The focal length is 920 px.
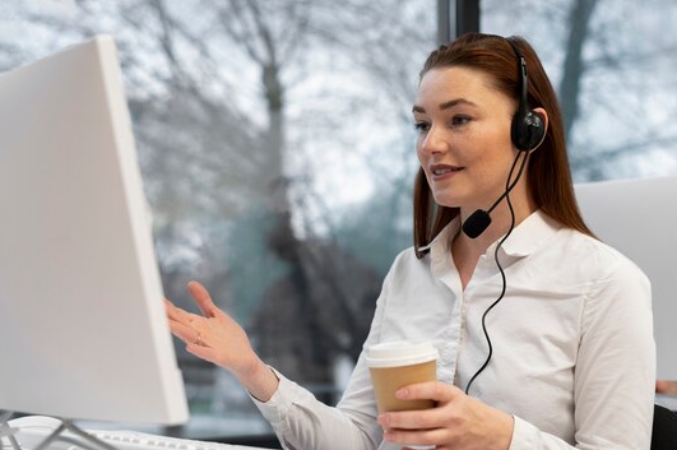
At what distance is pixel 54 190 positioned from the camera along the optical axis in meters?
0.91

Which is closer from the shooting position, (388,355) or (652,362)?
(388,355)

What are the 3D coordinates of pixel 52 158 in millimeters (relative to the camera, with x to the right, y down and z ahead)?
(-279, -65, 902)

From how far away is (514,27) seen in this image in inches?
123

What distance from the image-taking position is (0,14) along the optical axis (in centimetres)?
237

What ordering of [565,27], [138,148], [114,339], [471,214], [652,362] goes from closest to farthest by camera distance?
1. [114,339]
2. [652,362]
3. [471,214]
4. [138,148]
5. [565,27]

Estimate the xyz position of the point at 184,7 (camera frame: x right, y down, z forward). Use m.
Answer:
(-0.44, -0.63, 2.64)

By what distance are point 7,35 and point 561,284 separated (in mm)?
1620

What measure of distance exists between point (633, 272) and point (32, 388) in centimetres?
92

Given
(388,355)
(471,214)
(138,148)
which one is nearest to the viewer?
(388,355)

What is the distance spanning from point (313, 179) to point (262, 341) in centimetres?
51

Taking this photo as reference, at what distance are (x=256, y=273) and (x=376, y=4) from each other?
3.12 ft

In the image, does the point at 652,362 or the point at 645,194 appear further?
the point at 645,194

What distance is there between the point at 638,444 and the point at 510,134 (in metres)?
0.55

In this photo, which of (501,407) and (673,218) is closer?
(501,407)

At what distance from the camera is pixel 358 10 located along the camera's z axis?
291 centimetres

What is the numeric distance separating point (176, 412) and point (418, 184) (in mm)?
1015

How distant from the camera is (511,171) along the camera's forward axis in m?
1.59

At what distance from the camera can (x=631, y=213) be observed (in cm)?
181

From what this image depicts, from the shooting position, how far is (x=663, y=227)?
1772 mm

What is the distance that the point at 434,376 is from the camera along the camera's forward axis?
1113 mm

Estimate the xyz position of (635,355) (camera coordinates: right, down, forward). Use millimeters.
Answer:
(435, 191, 1348)

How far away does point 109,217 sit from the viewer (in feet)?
2.80
